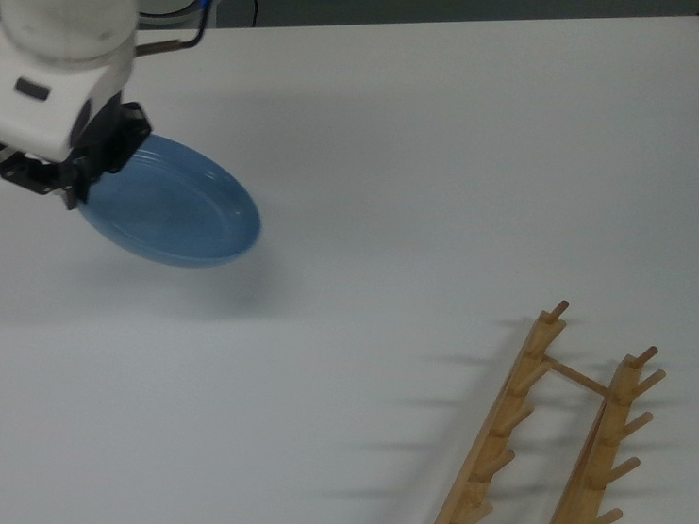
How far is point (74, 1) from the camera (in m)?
0.476
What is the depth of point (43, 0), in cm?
47.6
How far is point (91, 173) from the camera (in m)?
0.703
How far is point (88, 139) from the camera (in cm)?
61.0
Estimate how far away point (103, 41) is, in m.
0.518
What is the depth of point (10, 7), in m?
0.505
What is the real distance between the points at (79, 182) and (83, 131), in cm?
12.3
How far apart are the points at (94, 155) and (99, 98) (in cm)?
12.1
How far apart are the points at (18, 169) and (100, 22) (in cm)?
18.1
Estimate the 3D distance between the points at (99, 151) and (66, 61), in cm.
14.9
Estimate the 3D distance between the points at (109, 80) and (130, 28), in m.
0.035
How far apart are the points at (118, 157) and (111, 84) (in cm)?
14.5
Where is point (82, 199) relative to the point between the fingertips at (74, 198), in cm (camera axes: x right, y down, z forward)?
0.9, 0.3, -1.1
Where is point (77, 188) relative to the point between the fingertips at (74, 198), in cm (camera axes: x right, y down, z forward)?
0.5, -0.6, -1.2
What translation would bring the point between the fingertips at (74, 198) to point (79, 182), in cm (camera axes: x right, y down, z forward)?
0.9, -0.9, -2.6
